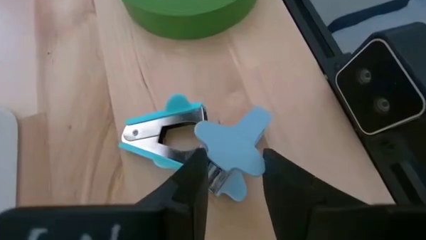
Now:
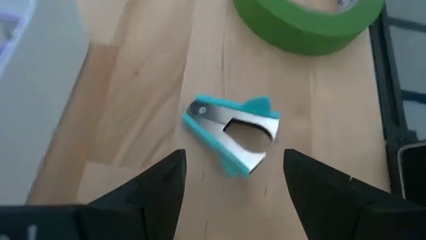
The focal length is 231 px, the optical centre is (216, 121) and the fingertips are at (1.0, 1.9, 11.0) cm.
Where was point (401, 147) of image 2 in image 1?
[336, 73]
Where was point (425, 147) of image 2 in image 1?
[351, 64]
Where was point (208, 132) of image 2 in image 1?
[147, 150]
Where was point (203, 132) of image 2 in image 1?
[143, 152]
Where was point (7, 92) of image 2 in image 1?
out of view
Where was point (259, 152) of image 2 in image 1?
[197, 145]
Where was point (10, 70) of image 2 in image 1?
out of view
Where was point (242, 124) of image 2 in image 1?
[175, 128]
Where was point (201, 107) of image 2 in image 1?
[133, 130]
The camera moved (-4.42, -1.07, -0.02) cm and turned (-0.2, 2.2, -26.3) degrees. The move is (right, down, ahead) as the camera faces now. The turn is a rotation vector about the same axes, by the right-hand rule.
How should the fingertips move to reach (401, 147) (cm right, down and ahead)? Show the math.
Same point in image 1: (336, 73)
Lens distortion: small
Corrected for the turn = (336, 73) rotated by (0.2, -2.2, 26.3) degrees = (334, 128)
Disparity in x = 334 − 401 = -67 px
Pixels from centre = 334 − 216 = 118 px
Depth = (focal length × move right − pixels from centre × move ahead) ÷ disparity = (231 × (-4.42) − 118 × (-0.02)) ÷ (-67) = (-1021.02 − (-2.36)) ÷ (-67) = -1018.66 ÷ (-67) = 15.2 cm
Right of the camera ≈ 12.4 cm
Down from the camera ≈ 1.7 cm
Offset = (right, down, depth) − fingertips = (12.4, 1.7, 15.2) − (1.0, 1.9, 11.0) = (11.4, -0.2, 4.2) cm
Would closing now pinch that exact spot? no
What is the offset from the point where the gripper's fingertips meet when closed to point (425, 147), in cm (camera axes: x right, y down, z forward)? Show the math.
Same point in image 1: (351, 64)
Lens distortion: small
Corrected for the turn = (351, 64) rotated by (0.2, -2.2, 26.3) degrees = (351, 127)
Disparity in x = 351 − 425 = -74 px
Pixels from centre = 351 − 216 = 135 px
Depth = (focal length × move right − pixels from centre × move ahead) ÷ disparity = (231 × (-4.42) − 135 × (-0.02)) ÷ (-74) = (-1021.02 − (-2.7)) ÷ (-74) = -1018.32 ÷ (-74) = 13.8 cm
Right of the camera ≈ 12.7 cm
Down from the camera ≈ 1.6 cm
Offset = (right, down, depth) − fingertips = (12.7, 1.6, 13.8) − (1.0, 1.9, 11.0) = (11.7, -0.3, 2.8) cm
Would closing now pinch that exact spot? no
